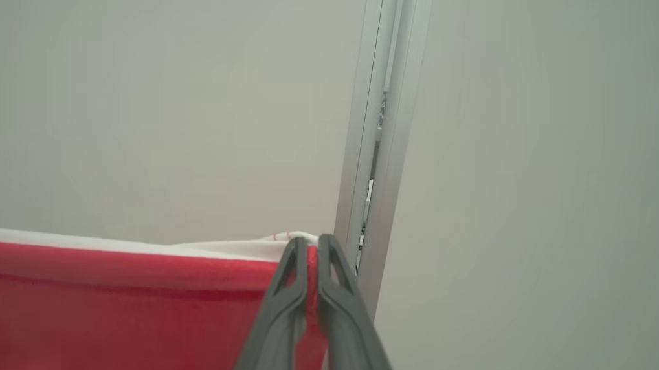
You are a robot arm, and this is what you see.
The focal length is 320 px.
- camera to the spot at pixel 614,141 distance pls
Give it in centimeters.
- Estimated at 34.7 cm.
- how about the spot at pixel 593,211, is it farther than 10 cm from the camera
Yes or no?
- Yes
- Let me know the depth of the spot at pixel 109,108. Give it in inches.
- Approximately 18.7 in.
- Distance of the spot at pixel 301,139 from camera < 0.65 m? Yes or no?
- Yes
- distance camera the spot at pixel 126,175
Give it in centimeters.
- It's roughly 47.3 cm from the lens.
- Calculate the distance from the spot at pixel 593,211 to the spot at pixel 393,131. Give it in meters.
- The distance is about 0.233 m.
